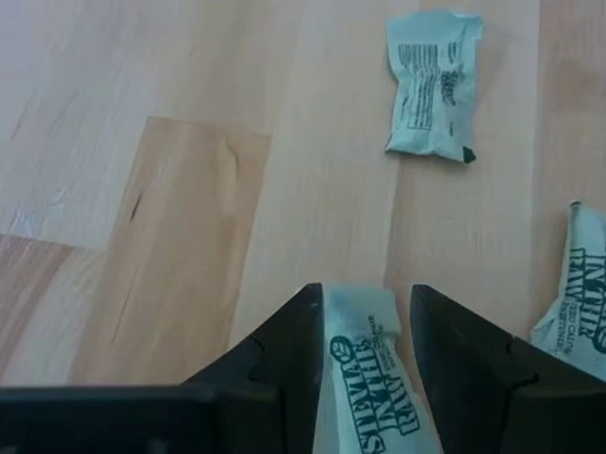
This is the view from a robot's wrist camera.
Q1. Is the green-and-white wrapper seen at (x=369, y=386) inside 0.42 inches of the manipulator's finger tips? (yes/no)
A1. no

